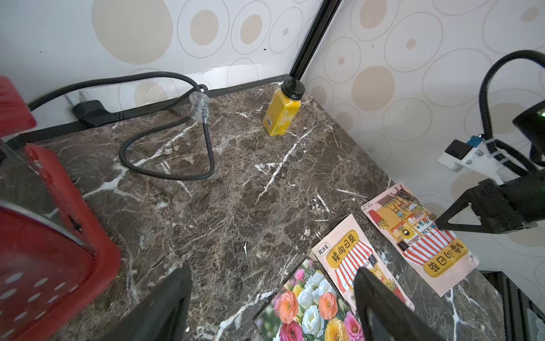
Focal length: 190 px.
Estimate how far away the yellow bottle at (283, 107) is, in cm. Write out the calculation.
Actual size ≈ 5.2 cm
Opposite edges: (271, 101), (295, 113)
Size in the image = √((295 − 271)² + (113 − 101)²) = 27 px
Distance = focal length × actual size ÷ size in the image = 190 × 5.2 ÷ 27 = 36.6 cm
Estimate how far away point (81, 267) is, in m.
0.156
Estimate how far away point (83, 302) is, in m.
0.172
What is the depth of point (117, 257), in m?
0.197
